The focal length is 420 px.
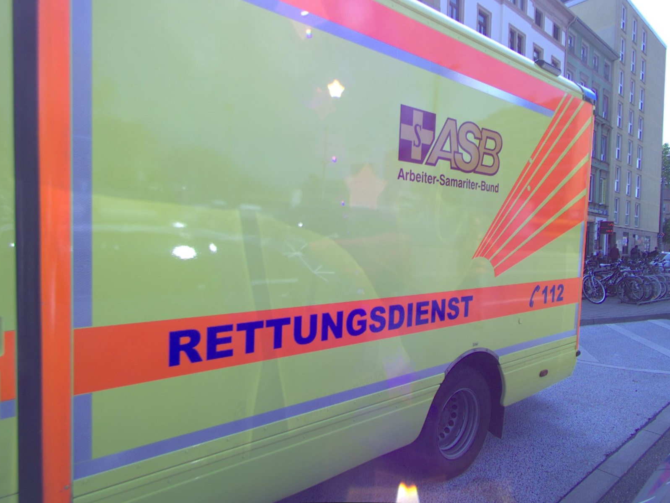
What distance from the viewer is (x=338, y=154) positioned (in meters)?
1.62

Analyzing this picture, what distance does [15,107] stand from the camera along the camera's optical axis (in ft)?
4.10

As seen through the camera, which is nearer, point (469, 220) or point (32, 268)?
point (32, 268)

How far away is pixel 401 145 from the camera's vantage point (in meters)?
1.88

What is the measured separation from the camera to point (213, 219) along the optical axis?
4.50 ft

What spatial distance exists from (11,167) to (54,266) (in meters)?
0.30

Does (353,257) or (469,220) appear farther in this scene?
(469,220)

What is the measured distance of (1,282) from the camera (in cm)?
123

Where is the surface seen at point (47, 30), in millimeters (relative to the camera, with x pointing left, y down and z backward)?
(854, -630, -1261)

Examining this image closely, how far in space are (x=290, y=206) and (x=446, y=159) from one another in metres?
1.06

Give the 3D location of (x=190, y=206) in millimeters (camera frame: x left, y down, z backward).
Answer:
(457, -137, -1335)

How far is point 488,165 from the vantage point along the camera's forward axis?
246 centimetres

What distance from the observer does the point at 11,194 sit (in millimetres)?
1261

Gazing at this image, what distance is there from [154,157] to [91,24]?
40 cm

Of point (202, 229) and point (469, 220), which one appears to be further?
point (469, 220)

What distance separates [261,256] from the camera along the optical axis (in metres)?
1.70

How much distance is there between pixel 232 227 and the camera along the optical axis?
55.5 inches

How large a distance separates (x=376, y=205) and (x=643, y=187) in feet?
158

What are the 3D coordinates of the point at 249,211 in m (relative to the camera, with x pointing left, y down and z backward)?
(0.29, -0.13, -1.41)

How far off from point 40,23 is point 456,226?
202 centimetres

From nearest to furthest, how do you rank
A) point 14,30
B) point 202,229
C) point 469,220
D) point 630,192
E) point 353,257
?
1. point 14,30
2. point 202,229
3. point 353,257
4. point 469,220
5. point 630,192

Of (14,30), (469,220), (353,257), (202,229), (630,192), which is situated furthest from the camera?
(630,192)

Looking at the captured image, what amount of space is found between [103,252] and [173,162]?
385mm
